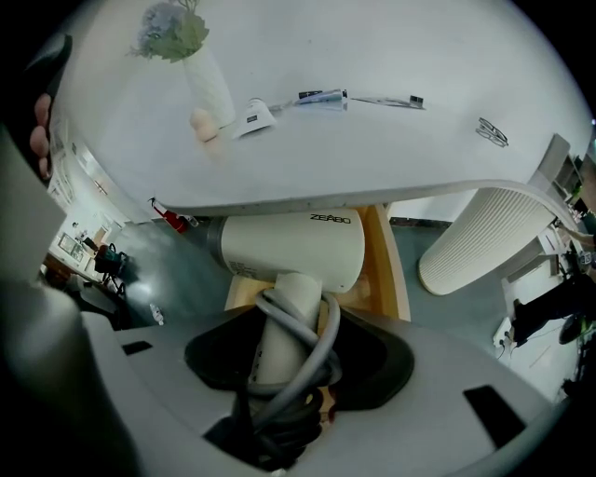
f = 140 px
- the point at 271,237 range from camera: 9 centimetres
- depth to the point at 301,271: 9 centimetres
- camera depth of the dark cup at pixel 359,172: not in view
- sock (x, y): not in the image
- depth at the hair dryer at pixel 292,245: 8 centimetres
